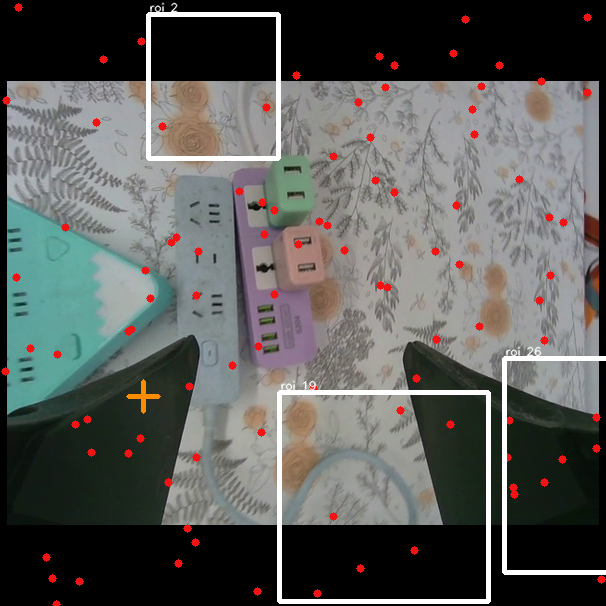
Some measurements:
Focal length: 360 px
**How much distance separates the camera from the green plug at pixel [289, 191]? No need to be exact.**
25 cm.

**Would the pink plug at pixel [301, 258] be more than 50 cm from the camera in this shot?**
No.

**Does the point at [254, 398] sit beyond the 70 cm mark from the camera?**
No.

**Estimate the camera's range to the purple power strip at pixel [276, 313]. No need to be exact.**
28 cm.

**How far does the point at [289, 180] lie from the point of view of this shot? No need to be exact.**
25 cm.

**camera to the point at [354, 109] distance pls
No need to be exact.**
36 cm.

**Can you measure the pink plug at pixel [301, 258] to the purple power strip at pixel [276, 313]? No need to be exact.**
6 cm.

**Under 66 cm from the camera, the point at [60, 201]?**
Yes.

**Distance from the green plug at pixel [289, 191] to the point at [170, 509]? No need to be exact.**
25 cm.

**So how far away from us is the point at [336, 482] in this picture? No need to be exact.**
32 cm.

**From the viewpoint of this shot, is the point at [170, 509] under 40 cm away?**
Yes.

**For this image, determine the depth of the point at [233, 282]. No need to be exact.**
28 cm.

